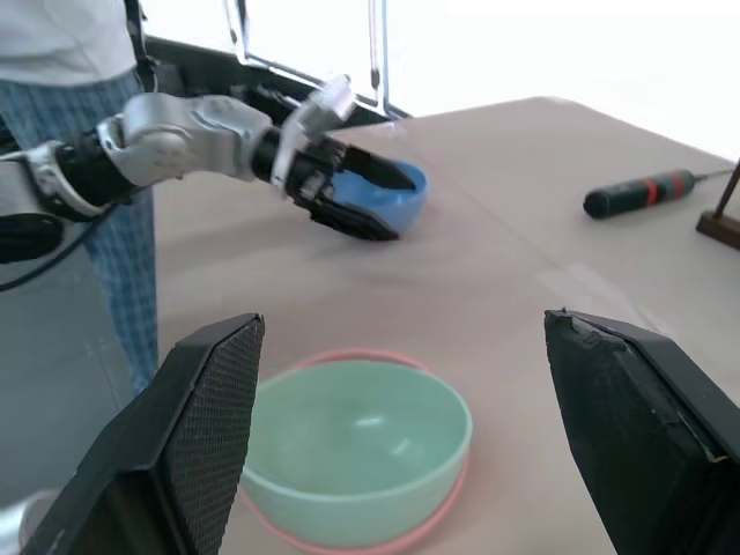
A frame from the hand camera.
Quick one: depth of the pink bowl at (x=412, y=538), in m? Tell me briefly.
Somewhere near 0.244 m.
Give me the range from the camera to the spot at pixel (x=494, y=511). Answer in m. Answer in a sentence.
The camera is 0.259 m from the spot at pixel (x=494, y=511).
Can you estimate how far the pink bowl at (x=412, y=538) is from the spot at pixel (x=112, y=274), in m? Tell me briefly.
Roughly 0.884 m in a straight line.
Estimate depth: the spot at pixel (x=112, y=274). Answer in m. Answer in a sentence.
That's 0.929 m.
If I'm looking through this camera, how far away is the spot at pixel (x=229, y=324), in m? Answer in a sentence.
The depth is 0.092 m.
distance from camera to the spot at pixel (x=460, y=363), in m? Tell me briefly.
Looks like 0.359 m.
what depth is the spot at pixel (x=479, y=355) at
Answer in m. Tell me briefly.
0.366 m or so.
